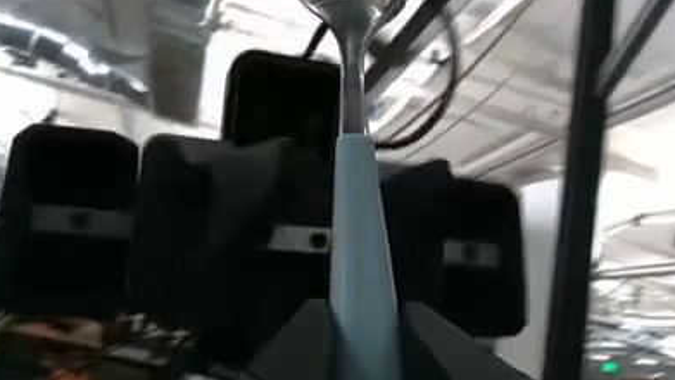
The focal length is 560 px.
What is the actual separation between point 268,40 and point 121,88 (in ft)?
4.689

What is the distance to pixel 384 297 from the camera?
97 millimetres

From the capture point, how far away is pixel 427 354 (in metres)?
0.081

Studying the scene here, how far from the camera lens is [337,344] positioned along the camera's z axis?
9.2 cm

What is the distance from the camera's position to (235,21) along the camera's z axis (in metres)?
3.018

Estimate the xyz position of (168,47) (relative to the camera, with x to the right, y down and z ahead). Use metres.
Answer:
(-0.989, -0.825, 3.270)

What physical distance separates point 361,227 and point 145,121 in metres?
4.414

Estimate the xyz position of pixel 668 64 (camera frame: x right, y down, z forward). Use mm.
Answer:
(1780, -669, 3121)

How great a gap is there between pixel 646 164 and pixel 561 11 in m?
1.713

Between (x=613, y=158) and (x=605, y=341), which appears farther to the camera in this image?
(x=605, y=341)

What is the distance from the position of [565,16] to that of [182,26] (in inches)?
78.66

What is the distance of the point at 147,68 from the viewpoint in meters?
3.626

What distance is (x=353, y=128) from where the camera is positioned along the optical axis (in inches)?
4.68

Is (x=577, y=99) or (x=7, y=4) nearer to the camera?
(x=577, y=99)

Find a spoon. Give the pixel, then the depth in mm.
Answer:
[351, 187], 107 mm

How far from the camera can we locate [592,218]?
0.628 metres

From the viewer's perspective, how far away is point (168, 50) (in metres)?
3.306

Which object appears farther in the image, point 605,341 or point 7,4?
point 605,341
